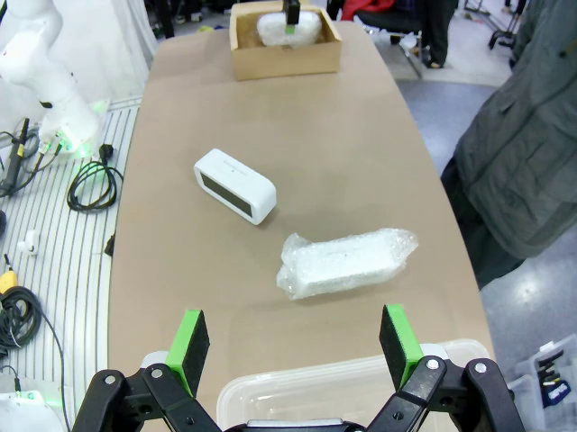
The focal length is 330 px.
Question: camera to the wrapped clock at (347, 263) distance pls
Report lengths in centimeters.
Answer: It's 41.8 cm away.

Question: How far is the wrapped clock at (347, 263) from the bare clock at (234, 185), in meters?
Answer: Looks like 0.199 m.

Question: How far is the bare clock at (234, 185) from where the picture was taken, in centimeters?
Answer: Its depth is about 48.2 cm.

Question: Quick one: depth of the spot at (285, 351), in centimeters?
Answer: About 43.8 cm.

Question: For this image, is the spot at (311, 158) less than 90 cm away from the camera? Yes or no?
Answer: Yes.

